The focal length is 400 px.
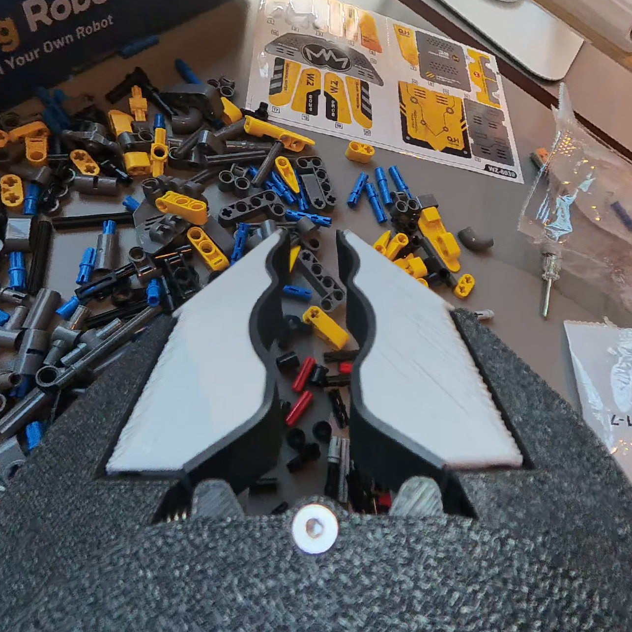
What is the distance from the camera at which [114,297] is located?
0.514 ft

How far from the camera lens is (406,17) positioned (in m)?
0.282

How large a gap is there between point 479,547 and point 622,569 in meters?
0.020

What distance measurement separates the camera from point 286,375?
0.580 ft

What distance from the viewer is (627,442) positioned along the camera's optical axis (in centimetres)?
19.9

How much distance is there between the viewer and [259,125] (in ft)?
0.638

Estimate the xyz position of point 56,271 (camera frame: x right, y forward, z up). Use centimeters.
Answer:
(-10.5, 15.9, 1.9)

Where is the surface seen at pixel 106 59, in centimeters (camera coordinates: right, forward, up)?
(-11.0, 19.4, 13.5)

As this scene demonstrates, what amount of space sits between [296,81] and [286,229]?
0.360 ft

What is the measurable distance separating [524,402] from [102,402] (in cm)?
7.8

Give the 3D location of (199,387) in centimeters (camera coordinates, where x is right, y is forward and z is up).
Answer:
(-2.2, 7.8, -1.3)

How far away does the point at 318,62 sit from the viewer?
23.9cm

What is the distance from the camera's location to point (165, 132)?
0.179 m

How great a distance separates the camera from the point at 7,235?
0.491 feet

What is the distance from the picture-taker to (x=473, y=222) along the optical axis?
0.238m
